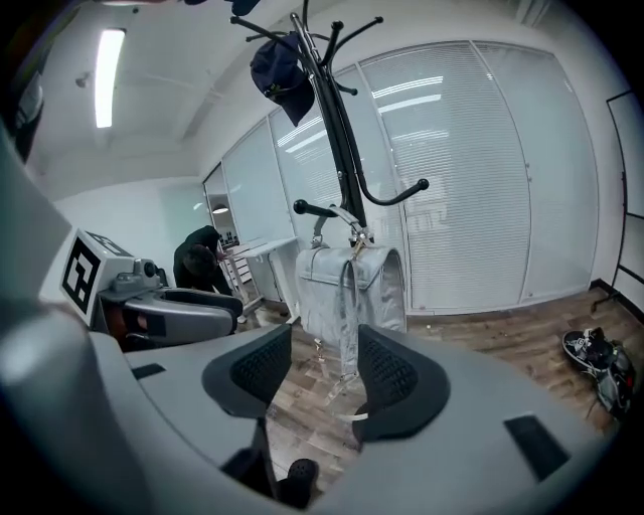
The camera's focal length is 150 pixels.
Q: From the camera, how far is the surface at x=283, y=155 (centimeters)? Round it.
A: 140 cm.
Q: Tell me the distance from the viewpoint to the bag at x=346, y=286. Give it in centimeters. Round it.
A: 21 cm.
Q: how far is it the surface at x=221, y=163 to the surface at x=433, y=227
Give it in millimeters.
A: 2897 mm.
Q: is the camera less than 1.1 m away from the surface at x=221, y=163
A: No.
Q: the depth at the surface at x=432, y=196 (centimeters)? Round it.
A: 97 cm.
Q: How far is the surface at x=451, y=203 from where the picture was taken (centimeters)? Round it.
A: 91 cm.
